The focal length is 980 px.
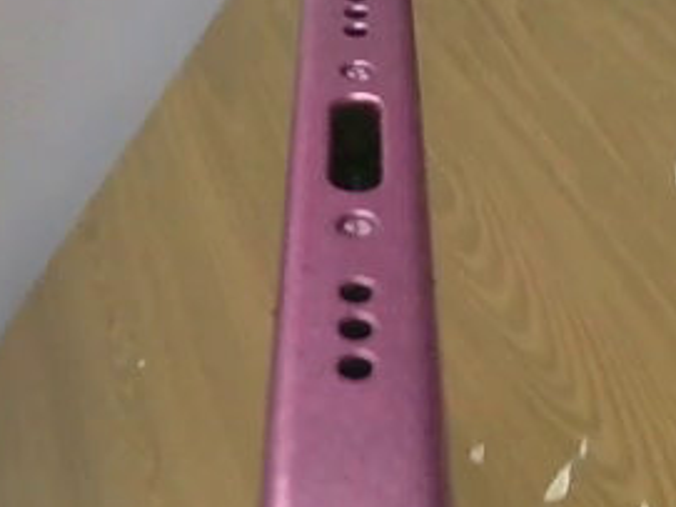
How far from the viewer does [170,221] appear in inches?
21.69

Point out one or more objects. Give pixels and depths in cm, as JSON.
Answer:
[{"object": "magenta phone", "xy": [352, 328], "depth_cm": 7.2}]

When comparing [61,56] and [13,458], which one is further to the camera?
[61,56]

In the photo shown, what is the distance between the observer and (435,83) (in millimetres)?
417

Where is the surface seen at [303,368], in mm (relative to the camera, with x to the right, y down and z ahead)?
(-2, 8, 68)

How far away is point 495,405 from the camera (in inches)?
13.17

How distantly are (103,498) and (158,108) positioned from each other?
238 millimetres

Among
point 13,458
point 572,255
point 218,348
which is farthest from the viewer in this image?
point 13,458

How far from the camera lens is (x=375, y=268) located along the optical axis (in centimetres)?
7.5

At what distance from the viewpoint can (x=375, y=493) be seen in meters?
0.060

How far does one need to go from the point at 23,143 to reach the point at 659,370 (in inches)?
20.01

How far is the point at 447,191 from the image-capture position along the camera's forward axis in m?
0.389

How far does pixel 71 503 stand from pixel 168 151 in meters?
0.208

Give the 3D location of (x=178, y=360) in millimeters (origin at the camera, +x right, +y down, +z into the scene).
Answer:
(-81, 55, 497)

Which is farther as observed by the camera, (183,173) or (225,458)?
(183,173)

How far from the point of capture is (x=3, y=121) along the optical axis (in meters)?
0.663

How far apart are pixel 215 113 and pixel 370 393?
497 mm

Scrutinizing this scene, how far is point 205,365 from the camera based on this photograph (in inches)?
18.79
